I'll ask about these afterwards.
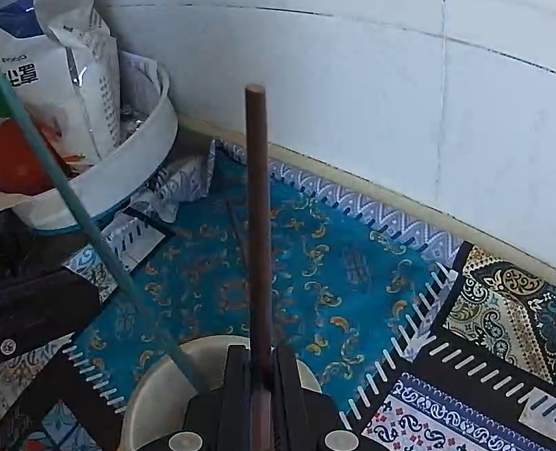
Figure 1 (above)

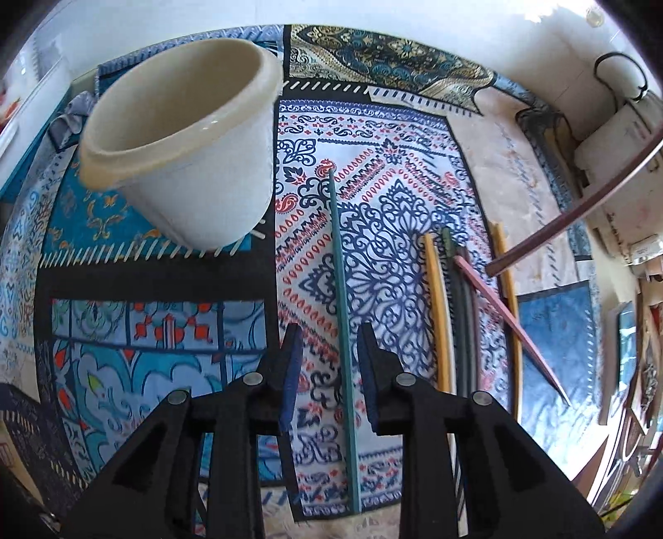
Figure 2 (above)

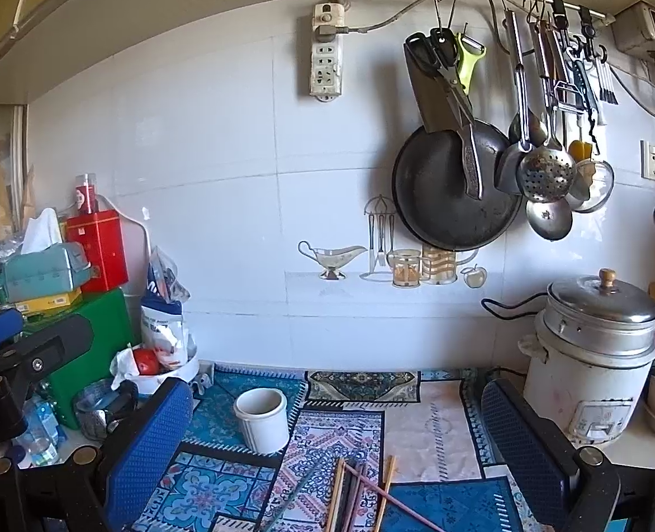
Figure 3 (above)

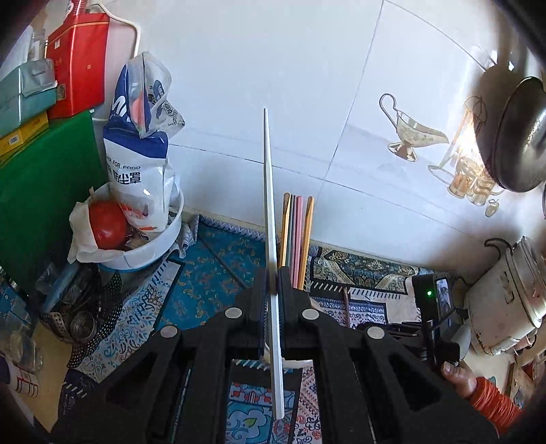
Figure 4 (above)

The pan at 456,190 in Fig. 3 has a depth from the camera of 0.539 m.
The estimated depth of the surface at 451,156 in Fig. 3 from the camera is 0.518 m.
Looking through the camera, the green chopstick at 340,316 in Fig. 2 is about 0.147 m away.
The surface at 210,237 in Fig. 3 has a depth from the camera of 0.723 m.
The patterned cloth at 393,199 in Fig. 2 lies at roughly 0.177 m from the camera.
